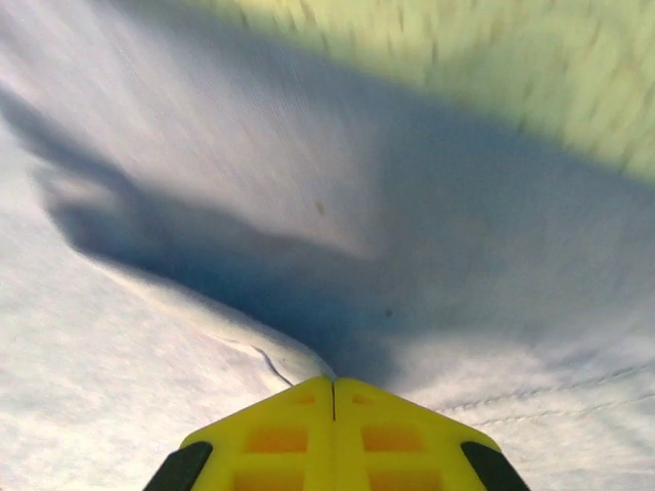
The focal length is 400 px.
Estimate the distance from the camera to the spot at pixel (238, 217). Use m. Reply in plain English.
Close to 0.117 m.
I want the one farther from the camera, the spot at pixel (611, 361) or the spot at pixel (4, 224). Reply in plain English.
My answer is the spot at pixel (4, 224).
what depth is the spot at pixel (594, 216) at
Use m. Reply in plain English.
Roughly 0.086 m.
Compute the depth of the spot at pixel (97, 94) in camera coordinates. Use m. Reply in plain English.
0.120 m from the camera.
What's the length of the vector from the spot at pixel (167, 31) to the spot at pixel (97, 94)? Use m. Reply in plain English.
About 0.032 m.
